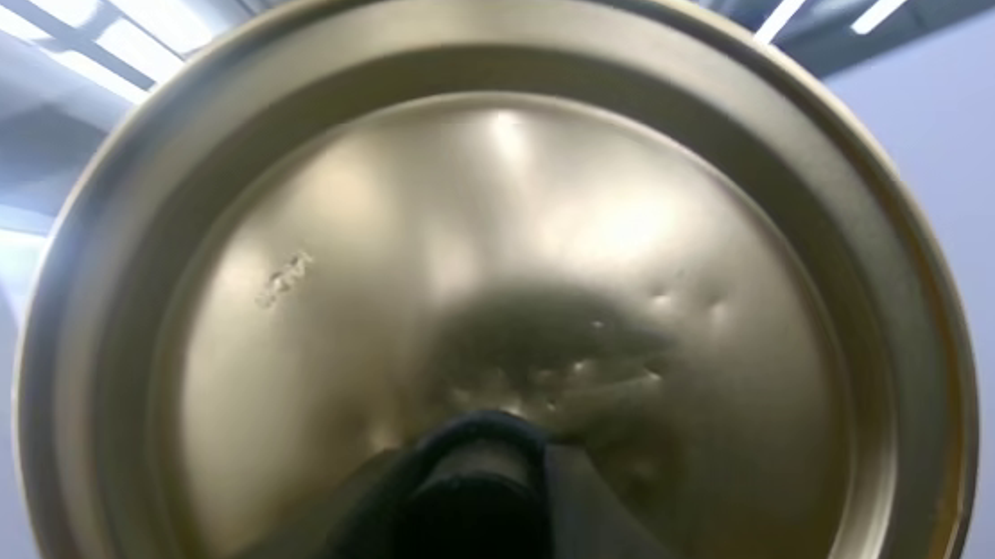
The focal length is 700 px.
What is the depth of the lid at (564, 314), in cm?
12.9
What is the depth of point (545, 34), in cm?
12.0
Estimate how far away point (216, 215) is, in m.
0.129
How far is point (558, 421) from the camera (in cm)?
13.3
